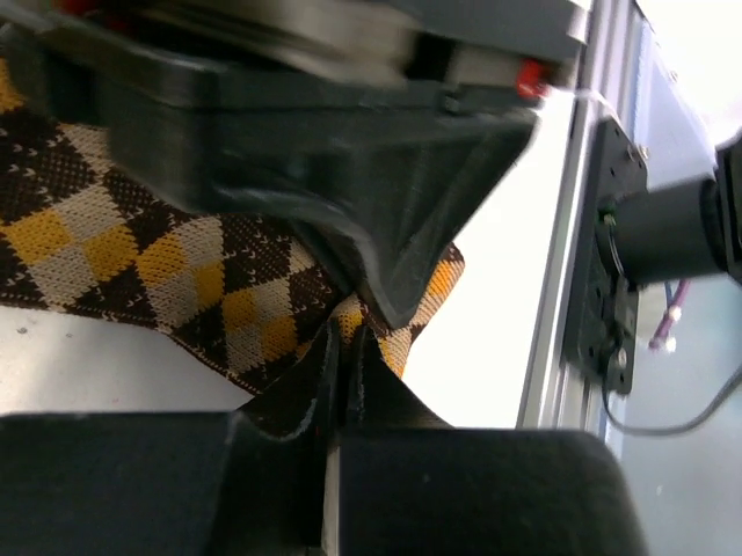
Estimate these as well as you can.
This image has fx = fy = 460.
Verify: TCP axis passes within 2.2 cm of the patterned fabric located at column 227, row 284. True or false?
False.

